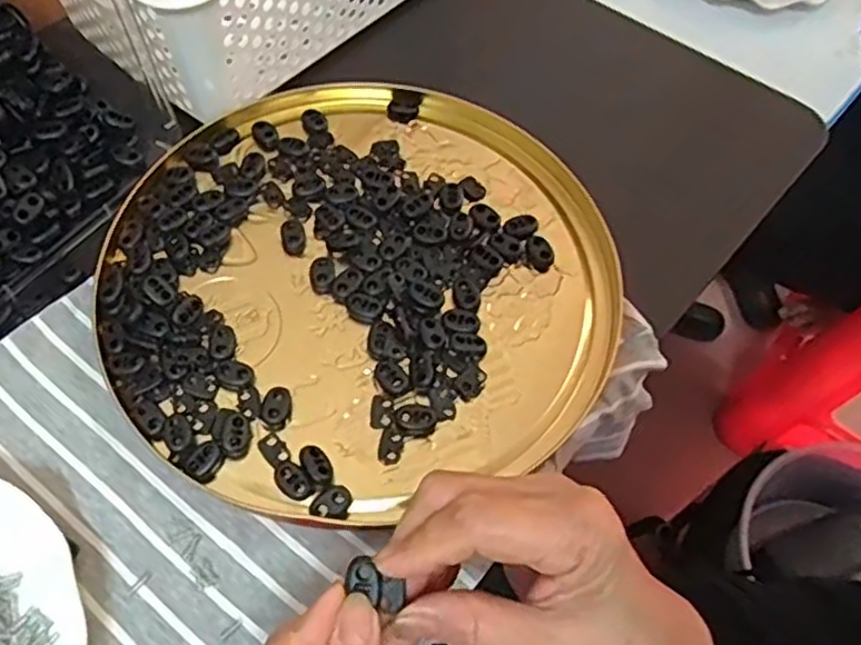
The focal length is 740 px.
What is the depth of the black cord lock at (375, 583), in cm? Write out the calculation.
Edge pixels: (347, 567), (404, 606)
Real span ≈ 2.7 cm
Span in the image = √((404 − 347)² + (606 − 567)²) = 69 px
Distance from the camera = focal length × real span / span in the image = 740 × 2.7 / 69 = 29.0 cm
